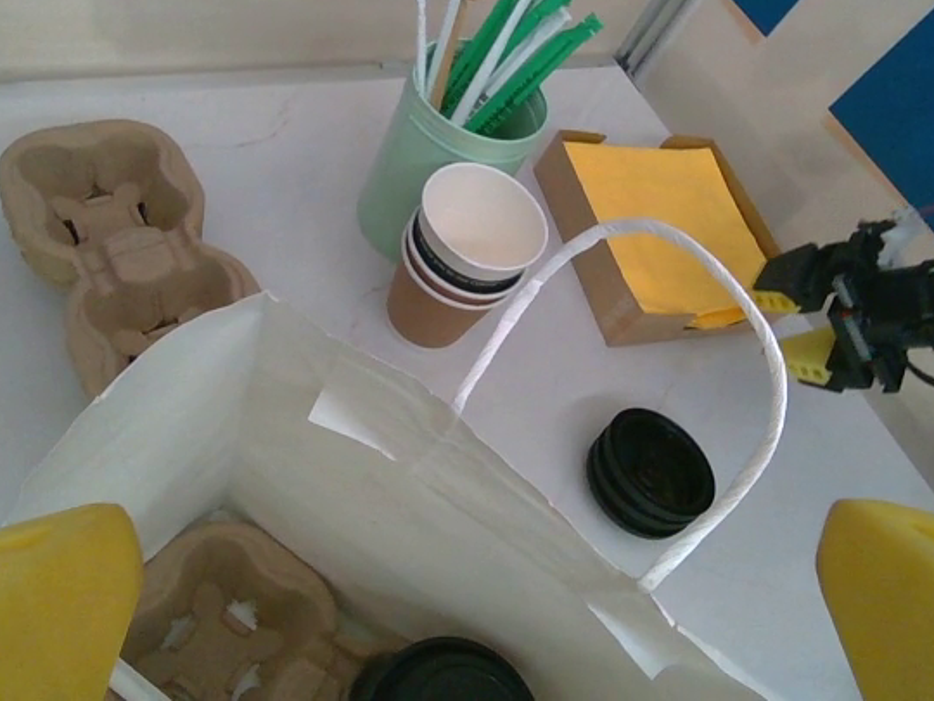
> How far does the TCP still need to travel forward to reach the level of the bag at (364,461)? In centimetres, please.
About 13.6cm.
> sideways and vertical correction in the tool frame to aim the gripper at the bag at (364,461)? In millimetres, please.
Left 42mm, down 101mm.
